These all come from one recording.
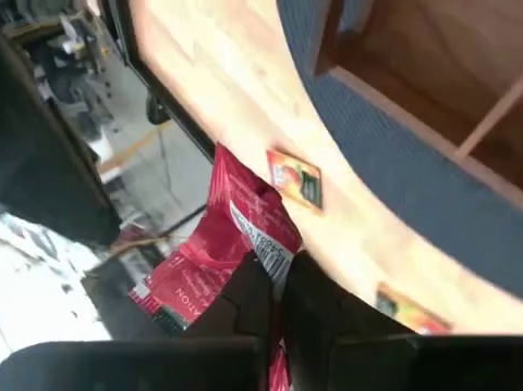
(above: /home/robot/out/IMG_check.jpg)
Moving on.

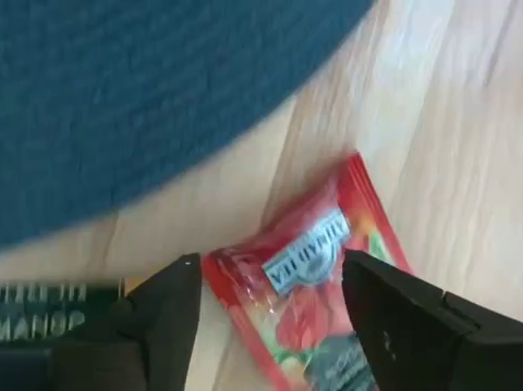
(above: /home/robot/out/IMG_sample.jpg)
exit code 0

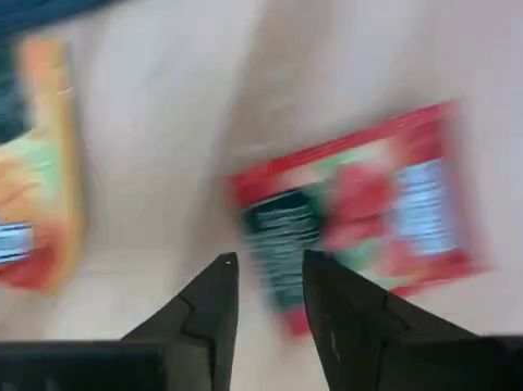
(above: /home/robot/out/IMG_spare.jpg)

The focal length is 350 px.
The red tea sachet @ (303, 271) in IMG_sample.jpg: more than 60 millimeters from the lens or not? Yes
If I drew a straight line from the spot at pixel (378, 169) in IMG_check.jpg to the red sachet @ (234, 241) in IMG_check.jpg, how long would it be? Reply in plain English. Somewhere around 186 millimeters.
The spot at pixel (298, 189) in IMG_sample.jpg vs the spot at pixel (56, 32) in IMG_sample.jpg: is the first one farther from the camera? Yes
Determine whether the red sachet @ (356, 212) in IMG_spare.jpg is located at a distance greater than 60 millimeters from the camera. Yes
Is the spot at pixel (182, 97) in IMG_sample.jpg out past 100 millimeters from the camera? No
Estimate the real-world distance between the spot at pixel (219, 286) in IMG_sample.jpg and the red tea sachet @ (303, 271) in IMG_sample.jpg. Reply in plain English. My estimate is 24 millimeters.
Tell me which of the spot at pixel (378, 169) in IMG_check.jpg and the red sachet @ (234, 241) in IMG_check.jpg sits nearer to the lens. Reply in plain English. The red sachet @ (234, 241) in IMG_check.jpg sits closer.
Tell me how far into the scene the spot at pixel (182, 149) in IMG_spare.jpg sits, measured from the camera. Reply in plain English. Estimated at 108 millimeters.
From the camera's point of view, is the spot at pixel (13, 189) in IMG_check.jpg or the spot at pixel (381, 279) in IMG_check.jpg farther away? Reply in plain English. The spot at pixel (381, 279) in IMG_check.jpg is the more distant one.
